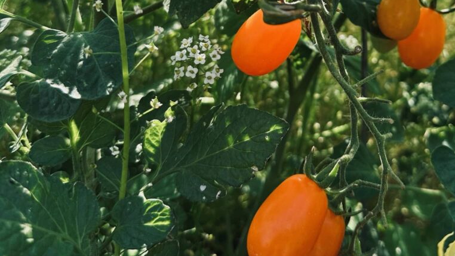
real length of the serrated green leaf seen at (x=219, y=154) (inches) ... 2.5
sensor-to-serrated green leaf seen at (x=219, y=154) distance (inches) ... 15.6
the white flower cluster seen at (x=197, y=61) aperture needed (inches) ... 0.9
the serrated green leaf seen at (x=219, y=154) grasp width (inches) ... 1.3
